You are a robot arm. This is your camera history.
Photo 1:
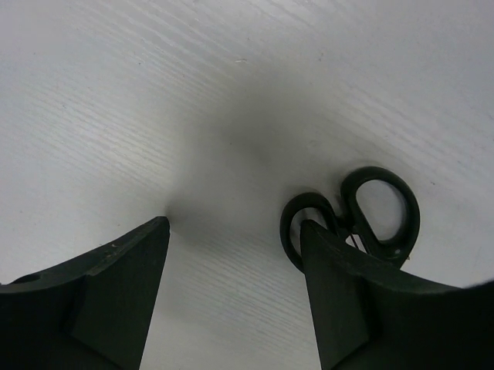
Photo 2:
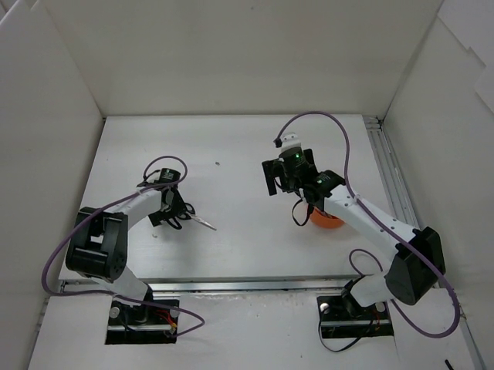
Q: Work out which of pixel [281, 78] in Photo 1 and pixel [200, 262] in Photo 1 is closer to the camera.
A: pixel [281, 78] in Photo 1
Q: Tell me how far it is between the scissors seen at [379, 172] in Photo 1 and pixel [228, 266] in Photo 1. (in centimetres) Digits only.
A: 9.0
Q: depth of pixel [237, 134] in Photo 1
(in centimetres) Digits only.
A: 13.3
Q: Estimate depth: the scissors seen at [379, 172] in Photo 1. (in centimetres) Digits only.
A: 13.3
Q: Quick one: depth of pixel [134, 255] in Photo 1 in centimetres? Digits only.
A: 10.3
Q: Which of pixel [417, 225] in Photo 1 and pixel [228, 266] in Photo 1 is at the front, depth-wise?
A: pixel [417, 225] in Photo 1
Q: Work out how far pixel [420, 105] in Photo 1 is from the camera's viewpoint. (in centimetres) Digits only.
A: 12.6
